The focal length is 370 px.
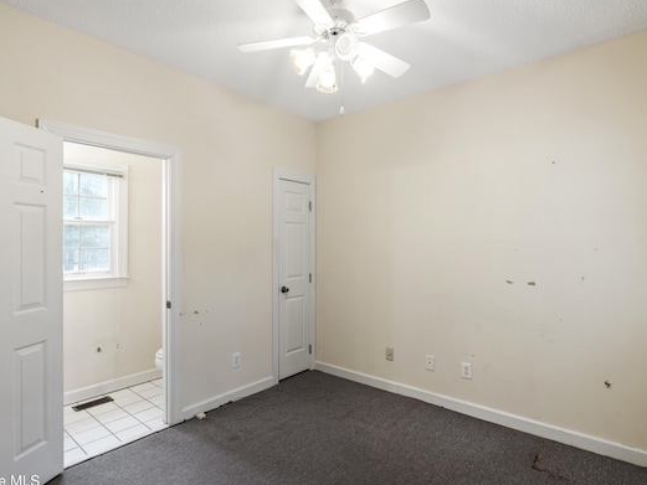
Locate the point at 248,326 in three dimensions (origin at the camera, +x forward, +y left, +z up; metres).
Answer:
(3.36, 0.67, -0.76)

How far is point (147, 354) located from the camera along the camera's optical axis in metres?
3.78

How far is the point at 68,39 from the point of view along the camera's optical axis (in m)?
2.28

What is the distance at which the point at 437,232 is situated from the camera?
10.3 ft

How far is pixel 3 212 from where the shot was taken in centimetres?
189

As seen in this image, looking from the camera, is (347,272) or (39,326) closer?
(39,326)

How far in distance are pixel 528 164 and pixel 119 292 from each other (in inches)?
147

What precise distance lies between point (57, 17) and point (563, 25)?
2.99 m

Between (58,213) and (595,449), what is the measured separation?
3655mm

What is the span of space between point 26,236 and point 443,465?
2.76m

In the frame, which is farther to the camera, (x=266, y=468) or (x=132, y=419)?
(x=132, y=419)

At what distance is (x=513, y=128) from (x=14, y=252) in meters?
3.26

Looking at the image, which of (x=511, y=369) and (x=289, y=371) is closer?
(x=511, y=369)

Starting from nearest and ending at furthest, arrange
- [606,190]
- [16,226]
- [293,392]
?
[16,226] < [606,190] < [293,392]

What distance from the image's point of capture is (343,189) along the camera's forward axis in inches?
149

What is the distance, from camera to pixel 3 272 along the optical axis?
190 cm

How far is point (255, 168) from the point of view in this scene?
3.41m

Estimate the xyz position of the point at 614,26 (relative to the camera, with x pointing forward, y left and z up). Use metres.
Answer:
(2.20, -1.74, 1.29)

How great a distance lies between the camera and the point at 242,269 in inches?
130

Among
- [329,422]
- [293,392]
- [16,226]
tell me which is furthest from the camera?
[293,392]

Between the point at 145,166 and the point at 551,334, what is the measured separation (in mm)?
3833

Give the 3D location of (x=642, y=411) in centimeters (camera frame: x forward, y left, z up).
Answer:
(227, -196, -104)

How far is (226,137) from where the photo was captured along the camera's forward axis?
10.4 ft
